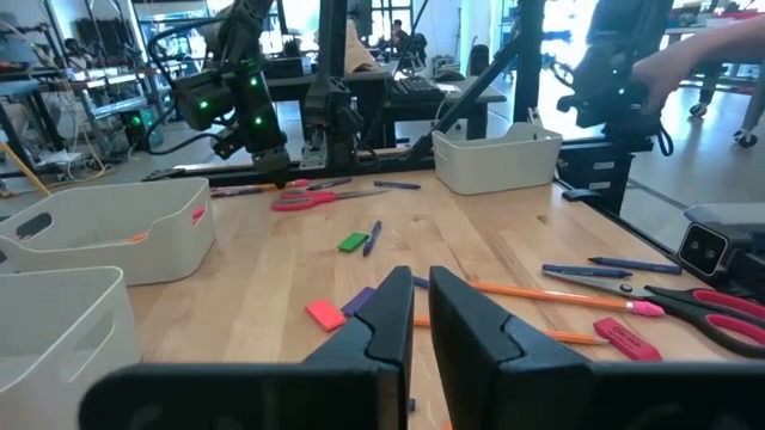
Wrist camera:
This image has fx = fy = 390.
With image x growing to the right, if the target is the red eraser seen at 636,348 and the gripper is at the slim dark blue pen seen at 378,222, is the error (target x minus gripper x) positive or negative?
Positive
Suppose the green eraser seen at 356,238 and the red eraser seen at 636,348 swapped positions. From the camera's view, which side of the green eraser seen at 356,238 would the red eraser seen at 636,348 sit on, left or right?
Left
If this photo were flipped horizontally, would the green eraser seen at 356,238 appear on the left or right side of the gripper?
Right
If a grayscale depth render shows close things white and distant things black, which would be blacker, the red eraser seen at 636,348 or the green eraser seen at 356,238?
The green eraser
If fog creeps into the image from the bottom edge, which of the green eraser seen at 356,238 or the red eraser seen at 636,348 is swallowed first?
The red eraser
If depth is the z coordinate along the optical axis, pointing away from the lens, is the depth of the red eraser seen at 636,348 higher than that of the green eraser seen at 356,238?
No
